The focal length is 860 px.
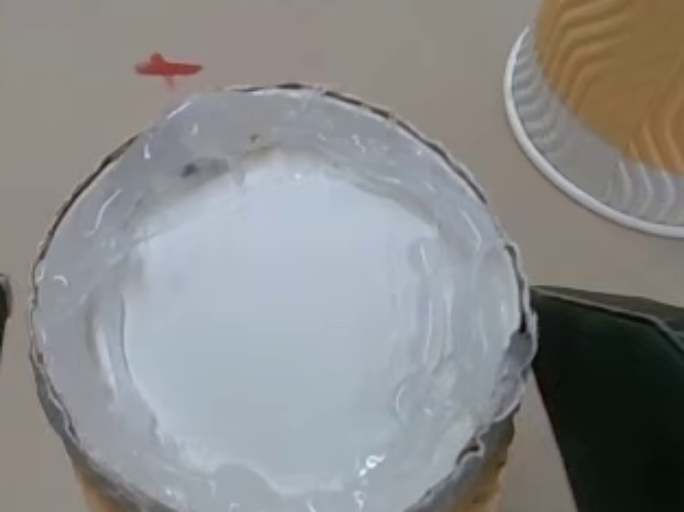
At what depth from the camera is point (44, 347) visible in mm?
85

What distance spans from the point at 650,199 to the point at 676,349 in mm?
105

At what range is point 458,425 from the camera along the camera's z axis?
86mm

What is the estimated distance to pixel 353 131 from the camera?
0.105m

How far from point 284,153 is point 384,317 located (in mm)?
25

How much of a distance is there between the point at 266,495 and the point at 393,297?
0.085ft

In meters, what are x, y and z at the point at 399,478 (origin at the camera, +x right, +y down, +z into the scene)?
(0.005, 0.021, 0.083)

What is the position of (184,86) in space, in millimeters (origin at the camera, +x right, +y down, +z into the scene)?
(-37, -40, 197)

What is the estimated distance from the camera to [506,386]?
0.088 metres

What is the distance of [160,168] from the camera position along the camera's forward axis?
4.03 inches

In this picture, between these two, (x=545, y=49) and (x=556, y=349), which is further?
(x=545, y=49)

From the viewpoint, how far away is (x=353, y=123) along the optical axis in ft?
0.347

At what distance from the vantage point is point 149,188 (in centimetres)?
10.1

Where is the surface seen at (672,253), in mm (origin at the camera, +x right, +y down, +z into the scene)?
(63, 0, 179)

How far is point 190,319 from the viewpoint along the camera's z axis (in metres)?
0.091

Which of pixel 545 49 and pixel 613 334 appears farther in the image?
pixel 545 49

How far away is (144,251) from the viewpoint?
0.096 meters

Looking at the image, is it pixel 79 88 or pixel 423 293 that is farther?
pixel 79 88
